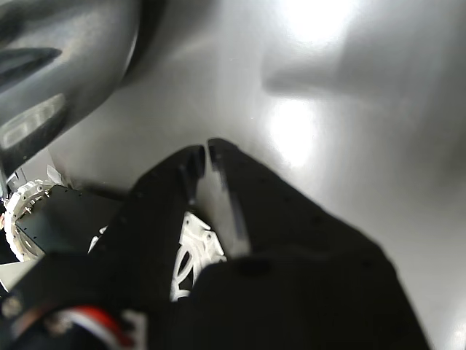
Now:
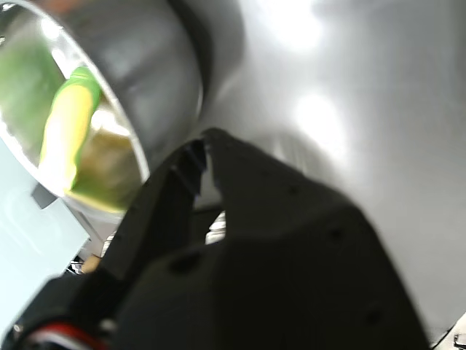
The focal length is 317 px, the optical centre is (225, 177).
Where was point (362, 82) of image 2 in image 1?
[381, 104]
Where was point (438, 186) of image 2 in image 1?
[422, 280]
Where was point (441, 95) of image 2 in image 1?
out of view
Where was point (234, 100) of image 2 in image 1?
[176, 68]
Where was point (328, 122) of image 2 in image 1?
[302, 144]
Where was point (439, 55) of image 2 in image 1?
out of view
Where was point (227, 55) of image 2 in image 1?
out of view
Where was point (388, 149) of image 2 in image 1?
[378, 213]
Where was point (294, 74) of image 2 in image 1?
[274, 54]
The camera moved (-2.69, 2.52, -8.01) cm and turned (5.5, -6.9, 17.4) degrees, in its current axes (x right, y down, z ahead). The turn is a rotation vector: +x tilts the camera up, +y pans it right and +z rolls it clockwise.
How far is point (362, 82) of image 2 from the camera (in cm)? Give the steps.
In image 1: (381, 104)
Lens distortion: too large to triangulate
Depth ≈ 18.2 cm
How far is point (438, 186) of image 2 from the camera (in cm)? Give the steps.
In image 1: (422, 280)
Lens distortion: too large to triangulate
Depth ≈ 20.1 cm
